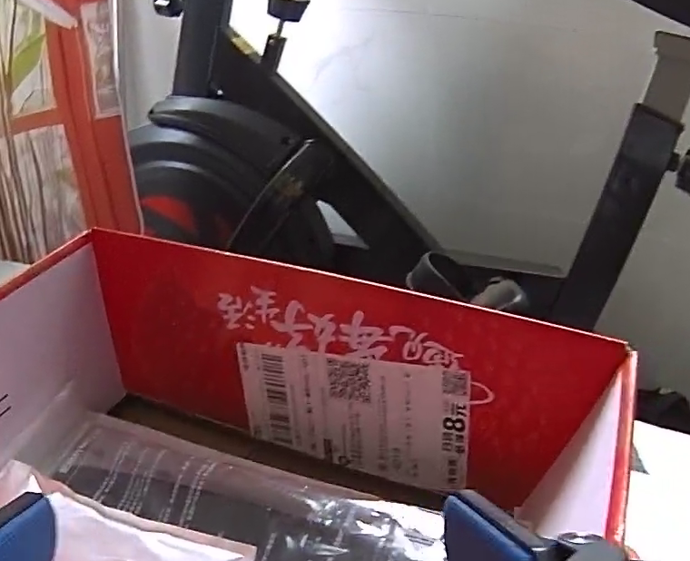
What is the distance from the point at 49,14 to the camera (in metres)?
0.67

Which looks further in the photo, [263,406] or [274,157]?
[274,157]

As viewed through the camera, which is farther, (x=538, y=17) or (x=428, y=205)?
(x=428, y=205)

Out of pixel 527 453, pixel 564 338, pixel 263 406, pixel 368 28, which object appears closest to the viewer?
pixel 564 338

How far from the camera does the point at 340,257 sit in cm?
94.6

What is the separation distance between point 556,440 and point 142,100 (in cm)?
87.1

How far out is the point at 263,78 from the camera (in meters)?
0.85

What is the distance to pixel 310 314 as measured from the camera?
0.34m

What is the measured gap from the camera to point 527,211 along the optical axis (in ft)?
3.52

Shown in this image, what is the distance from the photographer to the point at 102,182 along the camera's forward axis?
79.8cm

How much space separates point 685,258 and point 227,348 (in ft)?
2.94

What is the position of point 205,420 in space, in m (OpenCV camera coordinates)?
(-0.083, 0.084, 0.396)

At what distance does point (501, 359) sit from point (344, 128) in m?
0.89

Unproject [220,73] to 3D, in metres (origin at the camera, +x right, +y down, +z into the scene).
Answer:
(-0.161, -0.279, 0.872)

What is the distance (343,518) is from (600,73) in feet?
2.88

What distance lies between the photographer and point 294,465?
0.37 meters

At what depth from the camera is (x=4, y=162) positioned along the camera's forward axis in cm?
65.5
